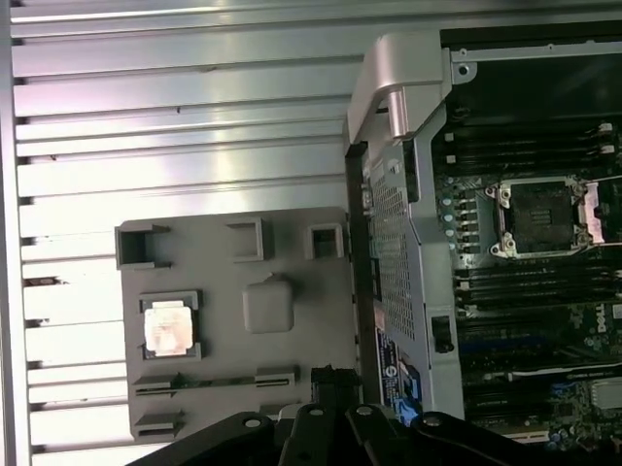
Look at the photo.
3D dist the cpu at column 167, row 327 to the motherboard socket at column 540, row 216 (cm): 36.3
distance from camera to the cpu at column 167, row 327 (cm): 34.8
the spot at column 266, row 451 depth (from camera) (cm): 10.2
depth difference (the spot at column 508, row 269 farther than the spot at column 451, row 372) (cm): 15.5
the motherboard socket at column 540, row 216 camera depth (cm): 36.1
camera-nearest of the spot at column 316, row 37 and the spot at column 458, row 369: spot at column 458, row 369
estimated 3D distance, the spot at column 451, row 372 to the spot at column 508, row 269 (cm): 19.5
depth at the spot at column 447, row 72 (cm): 21.4
